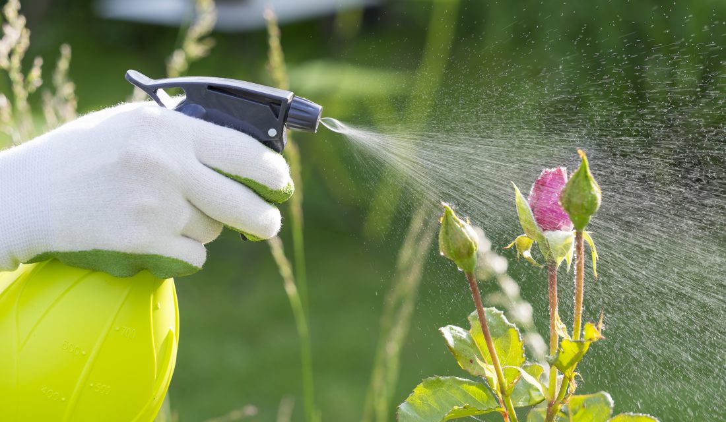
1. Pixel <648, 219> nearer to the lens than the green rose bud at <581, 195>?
No.
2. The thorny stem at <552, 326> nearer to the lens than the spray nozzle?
Yes.
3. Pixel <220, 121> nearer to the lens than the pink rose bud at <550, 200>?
No.
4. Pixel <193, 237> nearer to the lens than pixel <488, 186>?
Yes.
